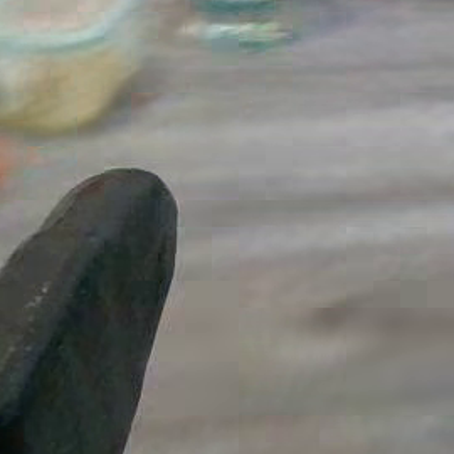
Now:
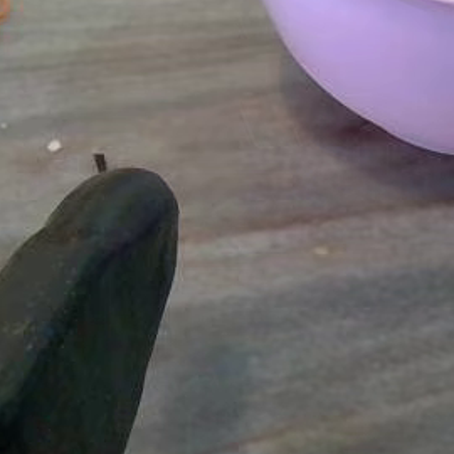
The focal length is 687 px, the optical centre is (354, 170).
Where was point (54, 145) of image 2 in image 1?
hidden
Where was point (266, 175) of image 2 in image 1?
[236, 366]
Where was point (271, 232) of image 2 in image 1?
[233, 435]
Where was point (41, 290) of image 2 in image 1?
on the gripper
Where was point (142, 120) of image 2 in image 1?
hidden
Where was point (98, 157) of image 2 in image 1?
hidden
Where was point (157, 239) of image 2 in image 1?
on the gripper
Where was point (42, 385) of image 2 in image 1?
on the gripper
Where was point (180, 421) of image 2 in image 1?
out of view
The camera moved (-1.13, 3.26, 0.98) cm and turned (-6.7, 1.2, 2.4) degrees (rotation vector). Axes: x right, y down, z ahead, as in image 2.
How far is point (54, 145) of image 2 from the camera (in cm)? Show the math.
Match in image 1: hidden, so can't triangulate
Depth by eye: about 19.1 cm
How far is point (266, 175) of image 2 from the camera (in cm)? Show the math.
Match in image 1: (236, 366)
Lens distortion: small
Without the rotation = (236, 366) rotated by (6.7, -1.2, -2.4) degrees = (231, 287)
Parallax in y = 287 - 175 = 112 px
Pixels from centre = 287 - 170 = 117 px
Depth = (focal length * move down - pixels from centre * move ahead) / parallax = (687 * 3.26 - 117 * 0.98) / 112 = (2239.62 - 114.66) / 112 = 2124.96 / 112 = 19.0 cm
